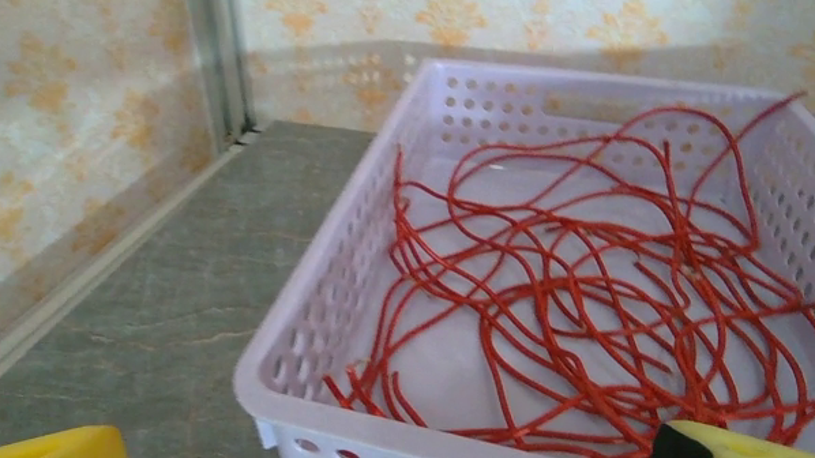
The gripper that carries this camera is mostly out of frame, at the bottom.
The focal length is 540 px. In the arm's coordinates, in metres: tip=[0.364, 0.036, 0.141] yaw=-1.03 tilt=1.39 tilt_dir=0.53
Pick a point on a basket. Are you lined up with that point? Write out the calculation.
Basket: pixel (395, 438)
Spot straight below the gripper: below the image
Offset right in the image ≈ 0.005 m
Offset up in the image ≈ 0.037 m
Image right, in the arm's axes = (cos(yaw), sin(yaw)) = (cos(-1.03), sin(-1.03)) = (0.515, -0.857)
Image up, in the arm's axes = (-sin(yaw), cos(yaw)) = (0.857, 0.515)
Move = offset right × image right + offset up × image up = 0.005 × (0.515, -0.857) + 0.037 × (0.857, 0.515) = (0.034, 0.015) m
New position = tip + move = (0.364, 0.036) + (0.034, 0.015) = (0.398, 0.051) m
Length of the move = √(0.034² + 0.015²) = 0.037 m
Lined up (within 0.02 m)? 0.037 ≥ 0.02, so no
